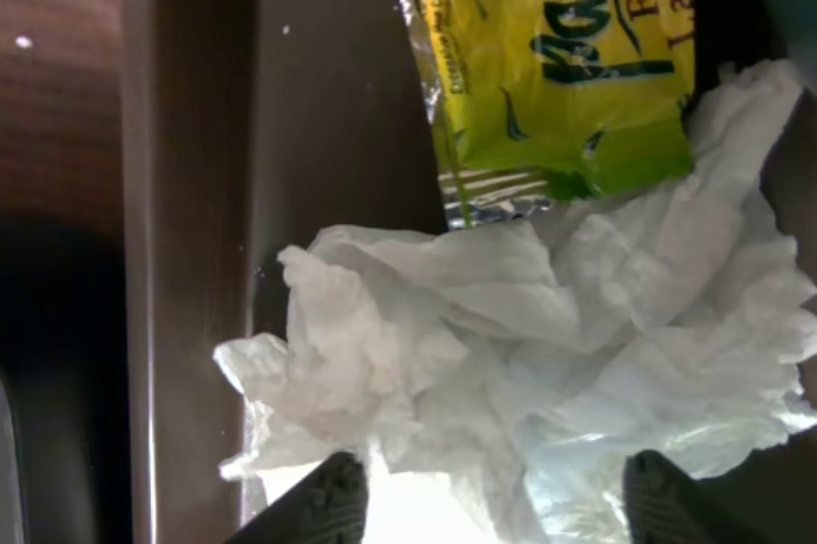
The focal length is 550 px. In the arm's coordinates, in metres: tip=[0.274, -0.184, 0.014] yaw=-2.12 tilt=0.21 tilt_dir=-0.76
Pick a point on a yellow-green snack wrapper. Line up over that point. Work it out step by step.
Yellow-green snack wrapper: at (561, 77)
Where the gripper would land: (484, 481)
Error right in the image ≈ 0.011 m
Error up in the image ≈ 0.066 m
Image right, in the arm's axes = (cos(yaw), sin(yaw)) = (cos(-2.12), sin(-2.12)) = (-0.522, -0.853)
Image up, in the arm's axes = (-sin(yaw), cos(yaw)) = (0.853, -0.522)
Move = error right * image right + error up * image up = 0.011 * (-0.522, -0.853) + 0.066 * (0.853, -0.522) = (0.051, -0.044) m
Target = tip + move = (0.274, -0.184) + (0.051, -0.044) = (0.325, -0.228) m
Length of the move = sqrt(0.051^2 + (-0.044)^2) = 0.067 m
Lined up before the move (within 0.02 m)? 0.067 >= 0.02, so no
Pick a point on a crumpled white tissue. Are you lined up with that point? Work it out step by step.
Crumpled white tissue: at (553, 364)
Where the gripper would land: (484, 481)
Error right in the image ≈ 0.012 m
Error up in the image ≈ 0.021 m
Image right, in the arm's axes = (cos(yaw), sin(yaw)) = (cos(-2.12), sin(-2.12)) = (-0.522, -0.853)
Image up, in the arm's axes = (-sin(yaw), cos(yaw)) = (0.853, -0.522)
Move = error right * image right + error up * image up = 0.012 * (-0.522, -0.853) + 0.021 * (0.853, -0.522) = (0.012, -0.021) m
Target = tip + move = (0.274, -0.184) + (0.012, -0.021) = (0.286, -0.205) m
Length of the move = sqrt(0.012^2 + (-0.021)^2) = 0.024 m
Lined up (within 0.02 m)? 0.024 >= 0.02, so no
